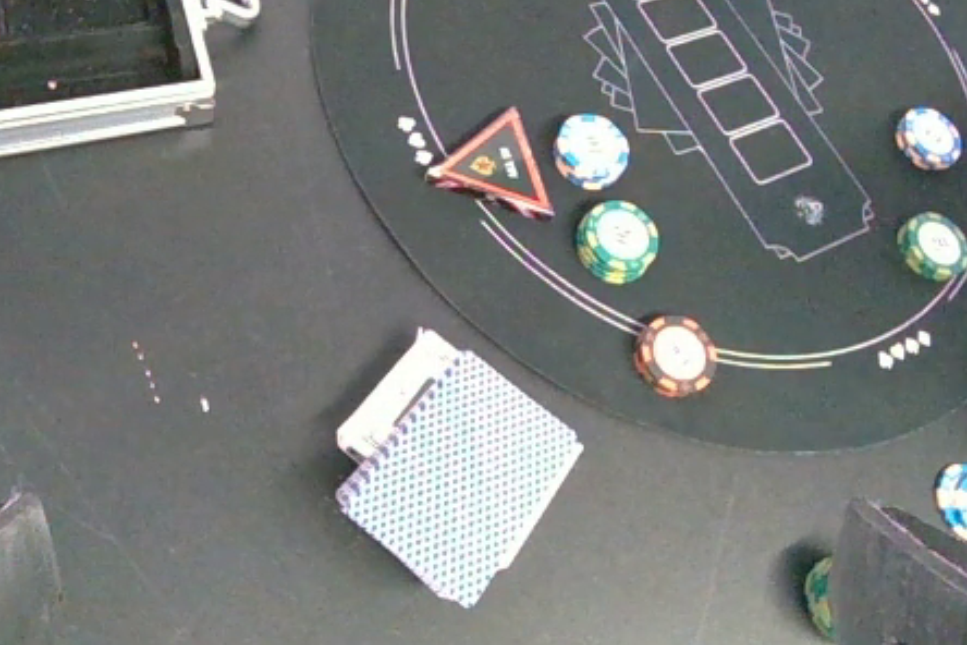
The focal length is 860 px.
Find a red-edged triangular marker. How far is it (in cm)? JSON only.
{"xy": [495, 164], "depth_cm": 44.9}
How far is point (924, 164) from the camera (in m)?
0.527
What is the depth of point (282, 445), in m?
0.376
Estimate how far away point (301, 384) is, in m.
0.390
